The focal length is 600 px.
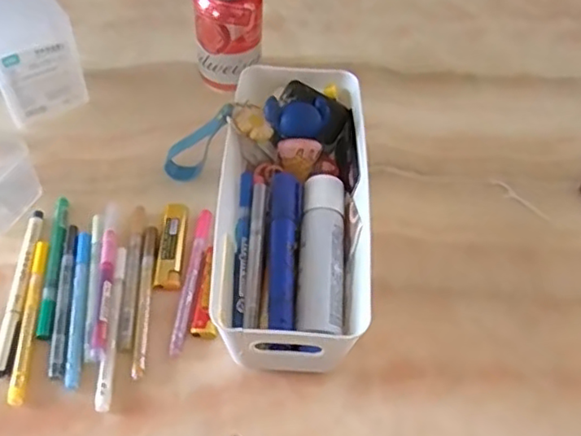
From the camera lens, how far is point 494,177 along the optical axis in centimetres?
57.5

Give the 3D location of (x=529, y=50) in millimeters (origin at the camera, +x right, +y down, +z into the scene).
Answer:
(281, -197, 713)

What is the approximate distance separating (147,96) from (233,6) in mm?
123

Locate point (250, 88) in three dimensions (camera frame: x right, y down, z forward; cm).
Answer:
(-3.4, -10.9, 50.6)

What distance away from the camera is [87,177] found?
21.43 inches

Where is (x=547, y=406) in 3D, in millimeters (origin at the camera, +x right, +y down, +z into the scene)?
(184, 135, 433)

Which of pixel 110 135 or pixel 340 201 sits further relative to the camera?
pixel 110 135

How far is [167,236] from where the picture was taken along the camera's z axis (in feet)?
1.626

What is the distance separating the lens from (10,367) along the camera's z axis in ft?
1.399

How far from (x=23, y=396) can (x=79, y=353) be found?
1.79 inches

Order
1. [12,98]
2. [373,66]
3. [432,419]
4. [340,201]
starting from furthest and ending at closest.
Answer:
[373,66] → [12,98] → [340,201] → [432,419]

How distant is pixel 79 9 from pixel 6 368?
43.2 centimetres

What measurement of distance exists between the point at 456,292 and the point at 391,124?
203 millimetres

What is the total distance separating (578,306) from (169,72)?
0.433 metres

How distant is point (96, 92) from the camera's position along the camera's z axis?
0.606 m

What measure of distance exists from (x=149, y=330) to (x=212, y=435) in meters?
0.091

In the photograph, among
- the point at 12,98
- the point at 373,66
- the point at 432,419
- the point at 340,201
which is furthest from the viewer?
the point at 373,66

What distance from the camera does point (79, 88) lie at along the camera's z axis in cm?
58.2

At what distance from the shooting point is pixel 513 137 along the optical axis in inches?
24.07

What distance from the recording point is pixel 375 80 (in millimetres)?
655

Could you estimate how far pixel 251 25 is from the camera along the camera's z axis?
571 mm

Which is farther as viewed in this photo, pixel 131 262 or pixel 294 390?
pixel 131 262

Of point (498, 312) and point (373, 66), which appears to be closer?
point (498, 312)
